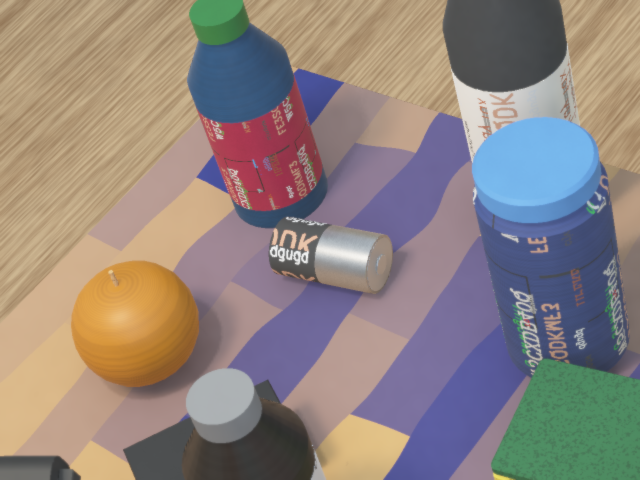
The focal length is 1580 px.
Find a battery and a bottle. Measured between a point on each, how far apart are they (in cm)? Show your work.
Battery: pixel (331, 254), depth: about 85.6 cm
Bottle: pixel (253, 116), depth: about 86.2 cm
Difference in the image plane: about 8.6 cm
Depth difference = 86.2 - 85.6 = 0.6 cm
Straight-line distance = sqrt(difference in the image plane^2 + depth difference^2) = sqrt(8.6^2 + 0.6^2) = 8.6 cm
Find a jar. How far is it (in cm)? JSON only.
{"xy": [551, 244], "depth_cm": 71.6}
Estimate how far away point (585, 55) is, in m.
1.909
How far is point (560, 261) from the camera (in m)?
0.725
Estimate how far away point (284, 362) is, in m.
0.850
